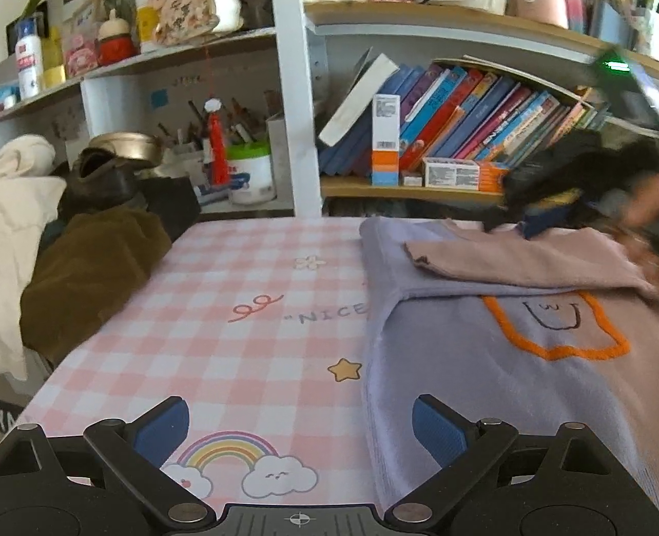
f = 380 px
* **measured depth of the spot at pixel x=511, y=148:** 59 cm
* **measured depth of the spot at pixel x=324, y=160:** 62 cm
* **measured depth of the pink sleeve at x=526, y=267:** 39 cm
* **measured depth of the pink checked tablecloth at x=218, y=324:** 34 cm
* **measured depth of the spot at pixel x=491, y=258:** 40 cm
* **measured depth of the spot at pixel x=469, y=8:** 42 cm
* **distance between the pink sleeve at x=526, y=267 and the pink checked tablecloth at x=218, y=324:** 33 cm
